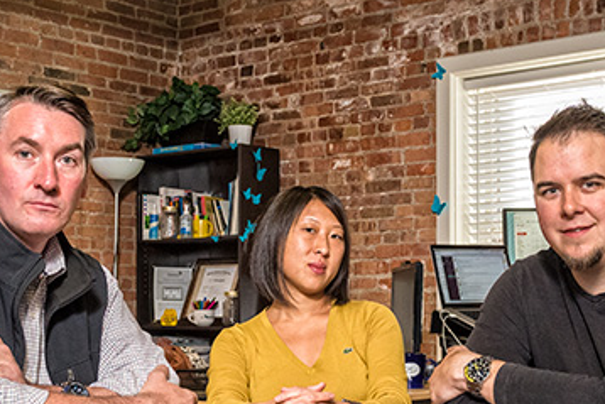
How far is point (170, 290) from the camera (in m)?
6.629
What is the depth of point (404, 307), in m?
4.449
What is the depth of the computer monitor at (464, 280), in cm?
455.9
